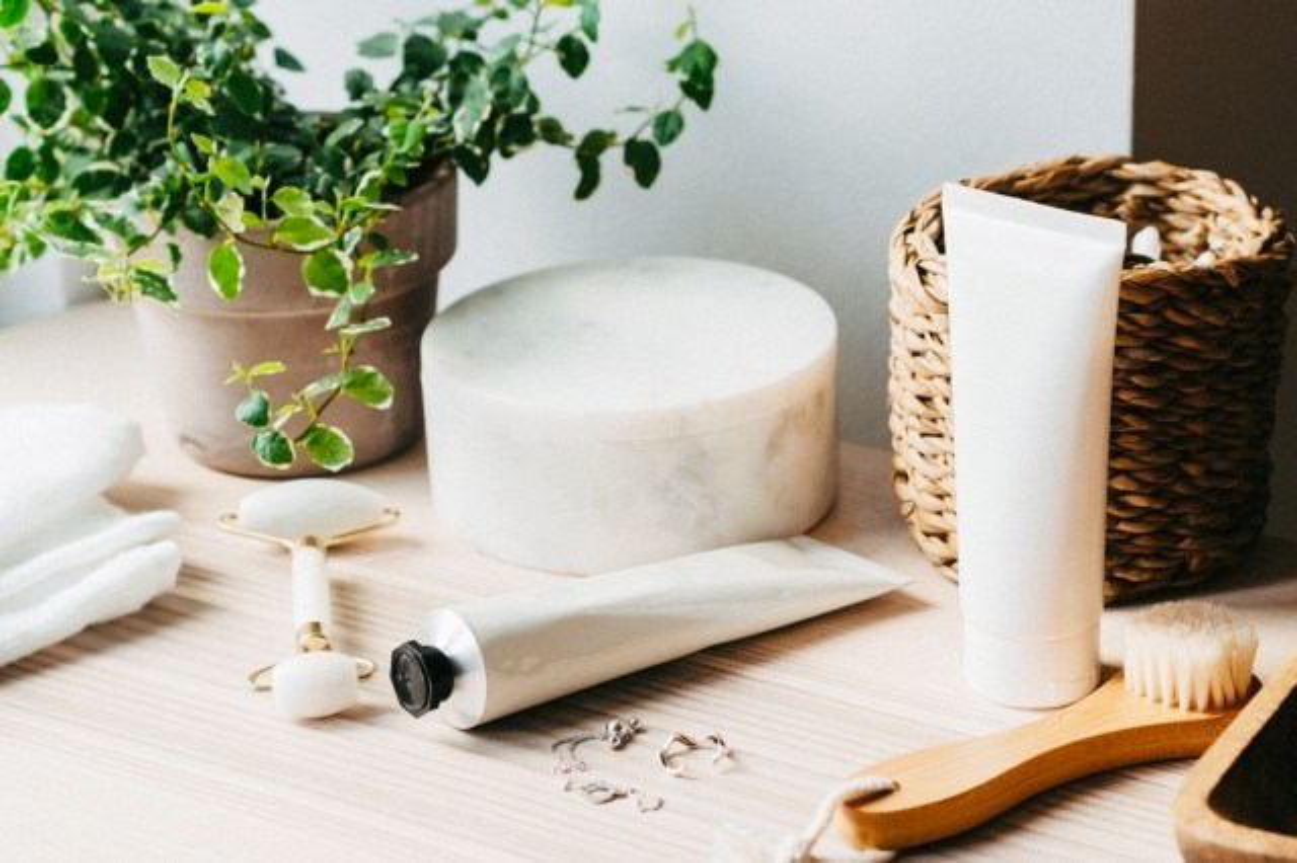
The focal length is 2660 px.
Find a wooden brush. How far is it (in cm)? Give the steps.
Pixel: (1075, 736)
Edges: (844, 837), (1253, 647)
Apparent span = √((1253 - 844)² + (837 - 647)²) = 451 px
Physical span ≈ 13.0 cm
Depth = focal length · physical span / apparent span = 2660 · 13.0 / 451 = 76.7 cm
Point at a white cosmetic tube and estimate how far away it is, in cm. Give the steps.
Pixel: (1028, 436)
Edges: (1024, 201), (1036, 703)
Apparent span = √((1036 - 1024)² + (703 - 201)²) = 502 px
Physical span ≈ 14.4 cm
Depth = focal length · physical span / apparent span = 2660 · 14.4 / 502 = 76.3 cm
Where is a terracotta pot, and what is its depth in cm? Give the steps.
Pixel: (294, 339)
Edges: (165, 400), (452, 250)
Apparent span = √((452 - 165)² + (400 - 250)²) = 324 px
Physical span ≈ 11.6 cm
Depth = focal length · physical span / apparent span = 2660 · 11.6 / 324 = 95.2 cm
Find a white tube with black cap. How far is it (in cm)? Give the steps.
Pixel: (619, 622)
Edges: (392, 679), (890, 570)
Apparent span = √((890 - 392)² + (679 - 570)²) = 510 px
Physical span ≈ 15.6 cm
Depth = focal length · physical span / apparent span = 2660 · 15.6 / 510 = 81.4 cm
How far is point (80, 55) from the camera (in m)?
0.92
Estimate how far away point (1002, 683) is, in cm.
79.8
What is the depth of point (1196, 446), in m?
0.82
